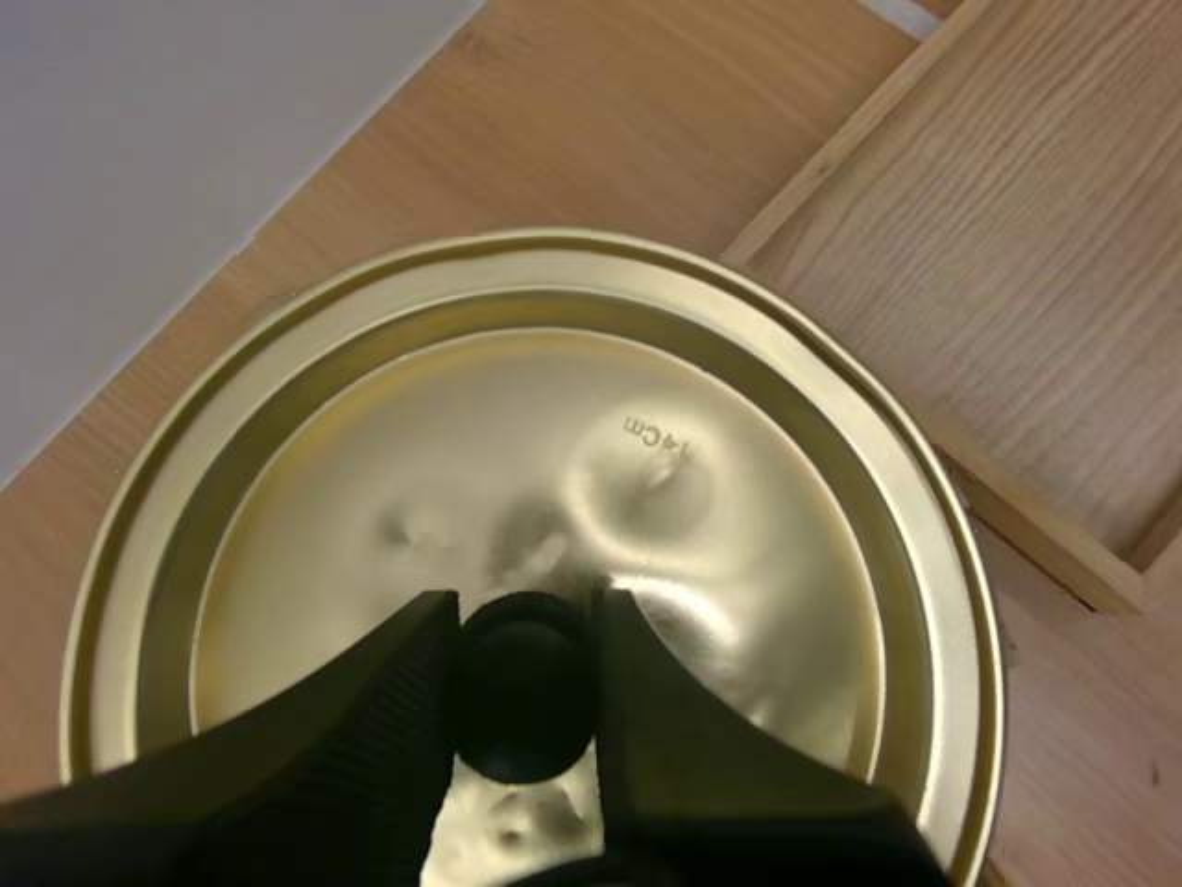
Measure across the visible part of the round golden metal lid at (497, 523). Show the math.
True size ≈ 16.2 cm
Edges: (127, 480), (982, 580)
Size in the image = √((982 − 127)² + (580 − 480)²) = 861 px
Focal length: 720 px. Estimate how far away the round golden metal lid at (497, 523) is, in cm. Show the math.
Distance from the camera = focal length × true size ÷ size in the image = 720 × 16.2 ÷ 861 = 13.5 cm
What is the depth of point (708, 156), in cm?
26.0
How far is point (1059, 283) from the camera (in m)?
0.232
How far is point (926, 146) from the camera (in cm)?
24.4
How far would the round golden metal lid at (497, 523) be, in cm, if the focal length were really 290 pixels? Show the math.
Distance from the camera = focal length × true size ÷ size in the image = 290 × 16.2 ÷ 861 = 5.5 cm
